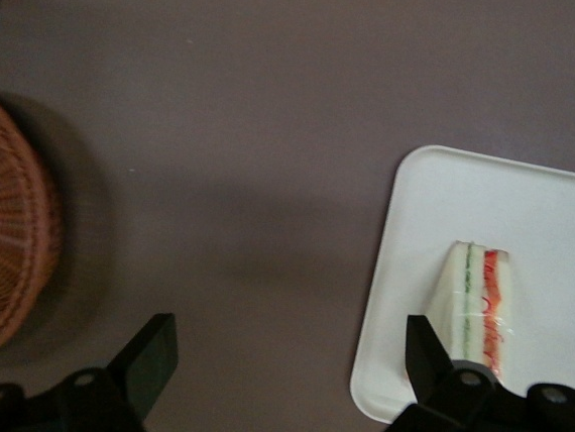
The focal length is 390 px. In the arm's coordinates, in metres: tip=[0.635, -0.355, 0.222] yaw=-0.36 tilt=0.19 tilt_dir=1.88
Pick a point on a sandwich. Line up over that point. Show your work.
Sandwich: at (478, 302)
Spot straight below the gripper: (336, 244)
Gap right in the picture ≈ 0.122 m
Gap up in the picture ≈ -0.042 m
Picture right, in the arm's axes = (cos(yaw), sin(yaw)) = (cos(-0.36), sin(-0.36)) = (0.936, -0.352)
Picture up, in the arm's axes = (-sin(yaw), cos(yaw)) = (0.352, 0.936)
Move = gap right · picture right + gap up · picture up = 0.122 · (0.936, -0.352) + (-0.042) · (0.352, 0.936) = (0.099, -0.082) m
New position = tip + move = (0.635, -0.355) + (0.099, -0.082) = (0.734, -0.437) m
Length of the move = √(0.099² + (-0.082)²) = 0.129 m
Lined up before the move (within 0.02 m)? 0.129 ≥ 0.02, so no
